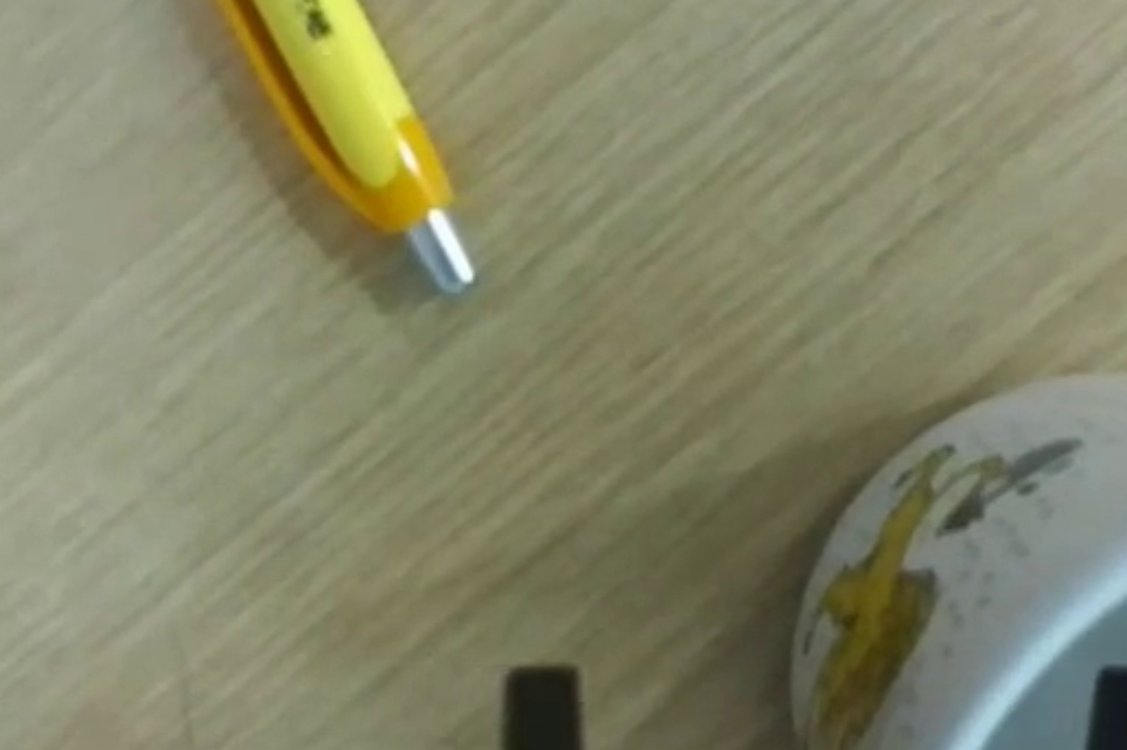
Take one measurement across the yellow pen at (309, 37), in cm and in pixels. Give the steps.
Real size ~ 1.5 cm
Opposite edges: (253, 68), (363, 9)
Size in pixels = sqrt((363 - 253)**2 + (68 - 9)**2) = 125 px
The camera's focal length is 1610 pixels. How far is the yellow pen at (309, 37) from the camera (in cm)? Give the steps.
Depth = focal length * real size / size in pixels = 1610 * 1.5 / 125 = 19.3 cm
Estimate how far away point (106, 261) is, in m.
0.199
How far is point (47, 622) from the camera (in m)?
0.211
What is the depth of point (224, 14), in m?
0.191
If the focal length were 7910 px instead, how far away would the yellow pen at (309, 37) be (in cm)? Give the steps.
Depth = focal length * real size / size in pixels = 7910 * 1.5 / 125 = 94.9 cm
